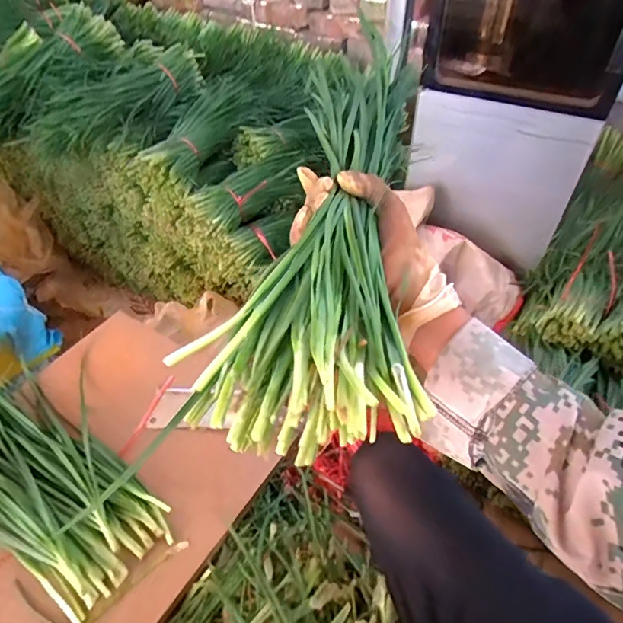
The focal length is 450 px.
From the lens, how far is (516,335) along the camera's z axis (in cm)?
96.1

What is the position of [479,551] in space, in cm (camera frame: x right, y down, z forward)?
(16.3, 23.3, 44.1)

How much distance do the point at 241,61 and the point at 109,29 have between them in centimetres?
39.0

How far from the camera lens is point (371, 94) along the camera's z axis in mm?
460

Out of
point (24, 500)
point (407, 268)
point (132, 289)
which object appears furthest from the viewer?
point (132, 289)

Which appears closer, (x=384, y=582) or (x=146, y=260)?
(x=384, y=582)

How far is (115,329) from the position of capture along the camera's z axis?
0.796 m

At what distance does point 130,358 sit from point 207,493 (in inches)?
11.08

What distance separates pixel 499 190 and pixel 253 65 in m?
0.851

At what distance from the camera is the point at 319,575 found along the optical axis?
1.756 feet

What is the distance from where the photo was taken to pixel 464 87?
2.958ft

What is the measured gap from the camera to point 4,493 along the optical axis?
57.7 centimetres

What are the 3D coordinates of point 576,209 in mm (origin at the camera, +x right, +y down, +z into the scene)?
(585, -226, 1005)

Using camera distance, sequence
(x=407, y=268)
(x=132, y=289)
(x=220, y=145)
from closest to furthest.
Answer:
(x=407, y=268) → (x=220, y=145) → (x=132, y=289)

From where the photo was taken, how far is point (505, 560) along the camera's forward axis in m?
0.437

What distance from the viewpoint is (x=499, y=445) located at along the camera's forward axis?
0.352 meters

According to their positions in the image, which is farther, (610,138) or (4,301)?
(610,138)

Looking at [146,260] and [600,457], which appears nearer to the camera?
[600,457]

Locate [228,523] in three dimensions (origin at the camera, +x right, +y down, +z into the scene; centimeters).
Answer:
(-10.4, 26.7, 57.2)

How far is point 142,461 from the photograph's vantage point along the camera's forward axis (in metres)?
0.610

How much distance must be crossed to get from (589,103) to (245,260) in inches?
28.15

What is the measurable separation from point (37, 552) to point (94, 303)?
2.945 feet

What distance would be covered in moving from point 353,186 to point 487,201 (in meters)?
0.774
